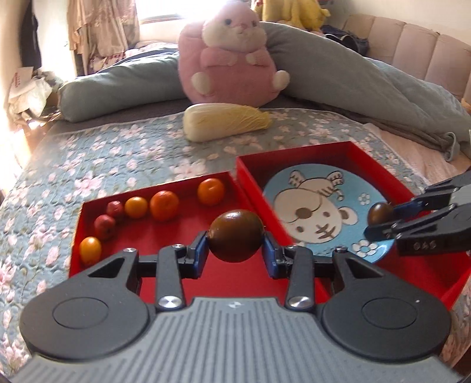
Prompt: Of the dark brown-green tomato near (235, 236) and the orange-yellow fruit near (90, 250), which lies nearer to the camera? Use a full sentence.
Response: For the dark brown-green tomato near (235, 236) versus the orange-yellow fruit near (90, 250), closer to the camera is the dark brown-green tomato.

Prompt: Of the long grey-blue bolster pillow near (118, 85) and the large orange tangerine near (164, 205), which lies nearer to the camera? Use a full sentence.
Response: For the long grey-blue bolster pillow near (118, 85) versus the large orange tangerine near (164, 205), closer to the camera is the large orange tangerine.

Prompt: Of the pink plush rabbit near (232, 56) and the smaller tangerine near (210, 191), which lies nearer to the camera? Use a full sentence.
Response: For the pink plush rabbit near (232, 56) versus the smaller tangerine near (210, 191), closer to the camera is the smaller tangerine.

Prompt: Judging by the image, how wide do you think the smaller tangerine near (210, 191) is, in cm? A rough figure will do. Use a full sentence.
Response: The width of the smaller tangerine near (210, 191) is 4 centimeters.

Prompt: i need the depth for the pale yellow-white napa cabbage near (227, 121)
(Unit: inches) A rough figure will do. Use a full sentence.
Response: The pale yellow-white napa cabbage near (227, 121) sits 18 inches from the camera.

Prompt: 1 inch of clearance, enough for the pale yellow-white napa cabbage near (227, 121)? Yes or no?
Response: no

